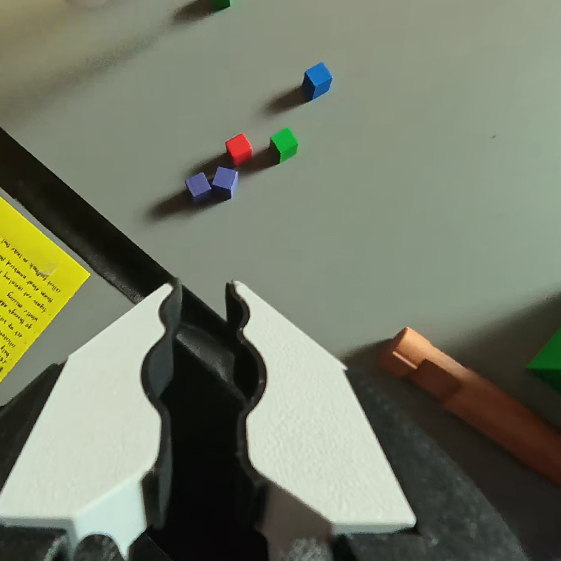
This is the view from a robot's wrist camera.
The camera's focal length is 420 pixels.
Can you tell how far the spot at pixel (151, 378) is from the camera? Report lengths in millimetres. Looks like 90 mm.
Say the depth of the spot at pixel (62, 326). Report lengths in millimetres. 195 mm or so.
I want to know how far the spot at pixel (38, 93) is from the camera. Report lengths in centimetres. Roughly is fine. That's 22 cm.
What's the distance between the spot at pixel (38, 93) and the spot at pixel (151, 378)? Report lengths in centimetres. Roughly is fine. Roughly 21 cm.
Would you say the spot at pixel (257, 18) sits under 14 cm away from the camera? No
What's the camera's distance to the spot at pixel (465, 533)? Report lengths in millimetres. It's roughly 64 mm from the lens.
